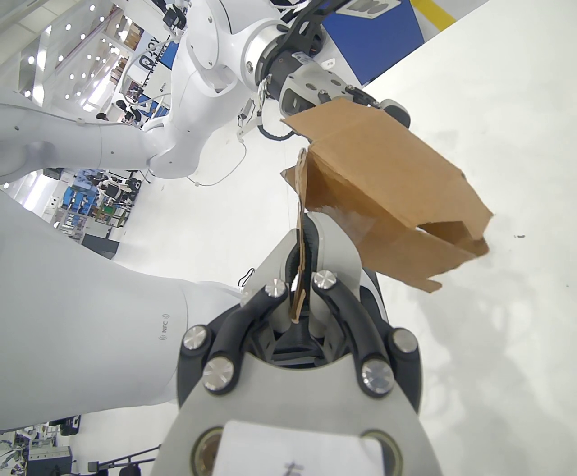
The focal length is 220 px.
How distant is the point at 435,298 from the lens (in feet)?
1.051

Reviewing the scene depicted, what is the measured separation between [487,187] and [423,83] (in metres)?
0.278

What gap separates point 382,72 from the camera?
4.552 feet

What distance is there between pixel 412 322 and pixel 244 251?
1.475 m

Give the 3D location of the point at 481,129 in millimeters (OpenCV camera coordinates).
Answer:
(313, -160, 353)

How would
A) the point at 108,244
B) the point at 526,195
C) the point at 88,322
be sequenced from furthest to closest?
the point at 108,244 > the point at 526,195 > the point at 88,322

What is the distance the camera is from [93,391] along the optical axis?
24.8 centimetres

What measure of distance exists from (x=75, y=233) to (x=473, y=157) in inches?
215.63

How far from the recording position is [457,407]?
0.860ft

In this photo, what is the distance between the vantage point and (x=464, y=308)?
11.64 inches

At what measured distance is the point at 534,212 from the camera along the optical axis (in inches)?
10.93

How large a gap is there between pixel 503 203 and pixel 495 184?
34mm

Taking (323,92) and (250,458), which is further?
(323,92)

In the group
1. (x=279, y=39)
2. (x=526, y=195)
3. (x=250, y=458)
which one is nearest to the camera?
(x=250, y=458)

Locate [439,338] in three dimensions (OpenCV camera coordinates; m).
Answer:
(0.206, 0.163, 0.302)

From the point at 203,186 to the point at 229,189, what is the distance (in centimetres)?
62.3

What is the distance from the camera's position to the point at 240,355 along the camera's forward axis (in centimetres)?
6.5

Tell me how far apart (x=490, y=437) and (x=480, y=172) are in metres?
0.363

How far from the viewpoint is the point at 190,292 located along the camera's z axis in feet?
1.316

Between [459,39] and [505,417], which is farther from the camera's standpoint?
[459,39]

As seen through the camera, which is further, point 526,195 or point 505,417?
point 526,195

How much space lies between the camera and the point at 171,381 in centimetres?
32.4

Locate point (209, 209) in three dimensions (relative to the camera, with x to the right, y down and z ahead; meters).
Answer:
(-0.917, -0.169, 2.313)
